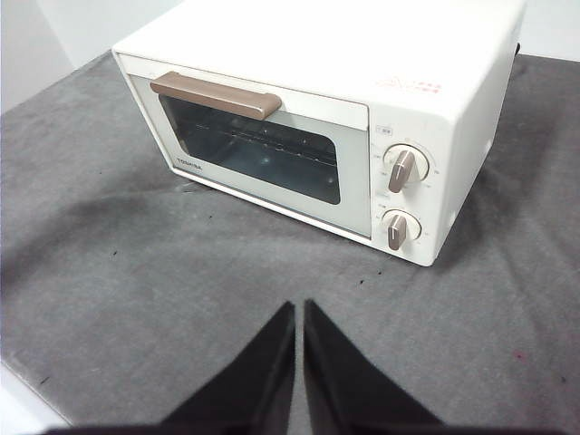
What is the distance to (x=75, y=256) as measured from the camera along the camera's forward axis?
515mm

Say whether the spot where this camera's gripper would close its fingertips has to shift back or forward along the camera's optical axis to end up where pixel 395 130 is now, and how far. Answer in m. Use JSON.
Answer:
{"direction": "forward", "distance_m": 0.182}

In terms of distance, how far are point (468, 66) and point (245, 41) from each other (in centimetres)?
20.3

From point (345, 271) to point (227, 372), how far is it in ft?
1.206

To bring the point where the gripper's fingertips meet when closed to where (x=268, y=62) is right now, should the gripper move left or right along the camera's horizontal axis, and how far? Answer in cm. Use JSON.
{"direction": "left", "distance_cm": 2.6}

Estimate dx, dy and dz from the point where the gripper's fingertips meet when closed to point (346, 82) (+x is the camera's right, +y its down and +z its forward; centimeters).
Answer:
(3.7, -13.3, 19.3)

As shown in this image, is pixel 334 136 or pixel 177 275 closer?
pixel 334 136

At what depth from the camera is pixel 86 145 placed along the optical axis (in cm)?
67.8

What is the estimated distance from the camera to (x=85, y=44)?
123.6 cm

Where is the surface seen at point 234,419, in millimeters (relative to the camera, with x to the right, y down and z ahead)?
(-10, 33, 67)

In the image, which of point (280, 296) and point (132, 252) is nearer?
point (280, 296)

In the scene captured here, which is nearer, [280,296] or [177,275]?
[280,296]

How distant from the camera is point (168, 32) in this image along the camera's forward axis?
1.406ft

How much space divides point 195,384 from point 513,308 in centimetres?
30.8

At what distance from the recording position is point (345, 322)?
403mm

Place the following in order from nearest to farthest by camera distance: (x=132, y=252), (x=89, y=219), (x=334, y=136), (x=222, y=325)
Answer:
(x=334, y=136)
(x=222, y=325)
(x=132, y=252)
(x=89, y=219)

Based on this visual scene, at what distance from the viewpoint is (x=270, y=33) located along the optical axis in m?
0.392

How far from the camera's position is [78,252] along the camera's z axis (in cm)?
51.9

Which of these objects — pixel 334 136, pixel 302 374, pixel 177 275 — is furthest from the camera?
pixel 177 275

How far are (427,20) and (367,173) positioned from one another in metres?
0.147

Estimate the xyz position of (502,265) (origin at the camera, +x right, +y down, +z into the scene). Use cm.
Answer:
(21.0, 5.0, 42.1)

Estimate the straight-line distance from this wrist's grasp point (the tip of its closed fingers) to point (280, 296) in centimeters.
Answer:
31.6

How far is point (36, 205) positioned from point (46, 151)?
13.3cm

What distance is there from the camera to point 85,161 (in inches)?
25.51

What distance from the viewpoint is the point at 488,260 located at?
42.7 centimetres

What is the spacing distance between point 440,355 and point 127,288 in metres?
0.341

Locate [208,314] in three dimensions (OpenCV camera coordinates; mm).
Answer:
(-93, 104, 431)
